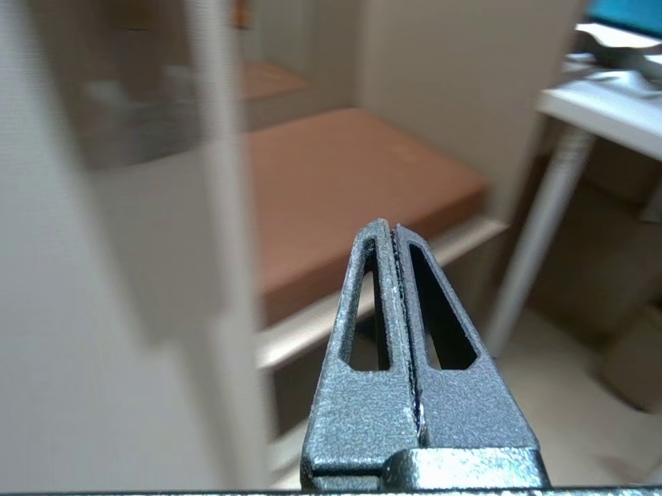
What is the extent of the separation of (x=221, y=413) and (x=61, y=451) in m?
0.147

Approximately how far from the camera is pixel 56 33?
0.655ft

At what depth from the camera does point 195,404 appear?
419mm

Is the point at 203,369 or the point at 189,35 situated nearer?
the point at 189,35

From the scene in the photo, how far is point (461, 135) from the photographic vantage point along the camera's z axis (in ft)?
3.042

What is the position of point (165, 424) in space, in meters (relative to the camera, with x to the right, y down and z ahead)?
(-0.148, 0.159, 0.404)

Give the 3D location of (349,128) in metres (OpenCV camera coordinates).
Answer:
(0.043, -0.275, 1.035)

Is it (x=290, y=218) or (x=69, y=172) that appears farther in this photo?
(x=290, y=218)

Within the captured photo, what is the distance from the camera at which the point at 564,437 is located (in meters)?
1.014

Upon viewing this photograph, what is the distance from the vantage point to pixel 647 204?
171.0 cm

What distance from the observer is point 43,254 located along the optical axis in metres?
0.261

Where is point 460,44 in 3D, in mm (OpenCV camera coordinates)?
(248, -389, 848)

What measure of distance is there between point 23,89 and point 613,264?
1.684 m

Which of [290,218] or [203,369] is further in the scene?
[290,218]

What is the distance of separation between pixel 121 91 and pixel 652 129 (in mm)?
719

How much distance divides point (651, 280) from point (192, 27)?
5.453 feet

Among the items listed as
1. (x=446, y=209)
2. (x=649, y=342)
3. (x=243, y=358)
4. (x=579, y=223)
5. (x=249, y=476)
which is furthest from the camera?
(x=579, y=223)

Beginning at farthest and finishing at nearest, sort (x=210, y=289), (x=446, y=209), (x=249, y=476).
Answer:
(x=446, y=209)
(x=249, y=476)
(x=210, y=289)

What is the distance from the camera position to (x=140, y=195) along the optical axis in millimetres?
283

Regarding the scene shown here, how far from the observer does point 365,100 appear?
1.115 m

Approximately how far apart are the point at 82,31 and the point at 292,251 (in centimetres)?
49.6

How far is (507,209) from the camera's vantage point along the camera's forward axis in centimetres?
90.7

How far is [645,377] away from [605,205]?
932mm
